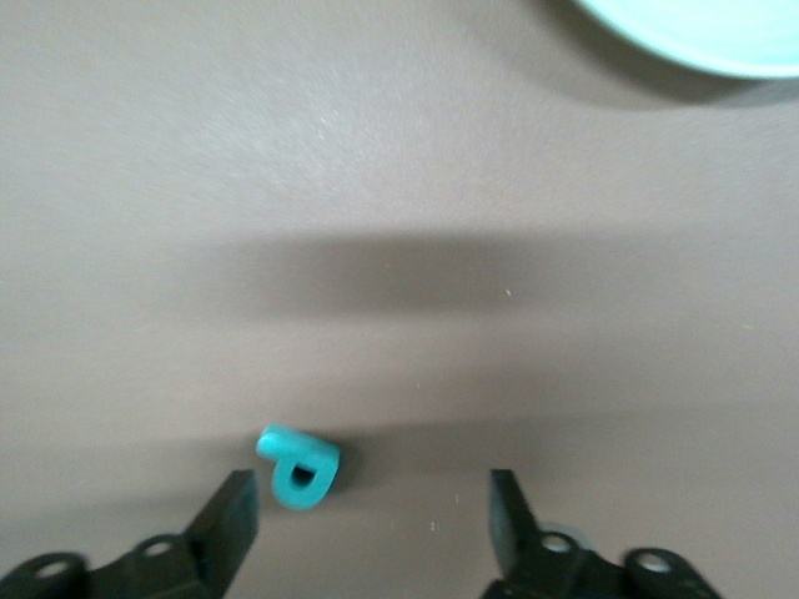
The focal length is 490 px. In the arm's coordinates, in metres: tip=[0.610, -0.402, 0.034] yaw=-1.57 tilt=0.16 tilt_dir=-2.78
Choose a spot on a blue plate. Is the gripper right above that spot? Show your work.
Blue plate: pixel (739, 38)
Where the gripper would land: (373, 450)
Gap right in the picture ≈ 0.121 m
Gap up in the picture ≈ 0.143 m
Picture right, in the arm's axes = (cos(yaw), sin(yaw)) = (cos(-1.57), sin(-1.57)) = (0.001, -1.000)
Picture up, in the arm's axes = (-sin(yaw), cos(yaw)) = (1.000, 0.001)
Move = gap right · picture right + gap up · picture up = 0.121 · (0.001, -1.000) + 0.143 · (1.000, 0.001) = (0.143, -0.121) m
Goal = tip + move = (0.610, -0.402) + (0.143, -0.121) = (0.753, -0.523) m
Distance to move = √(0.143² + (-0.121)²) = 0.187 m
Lined up (within 0.02 m)? 0.187 ≥ 0.02, so no
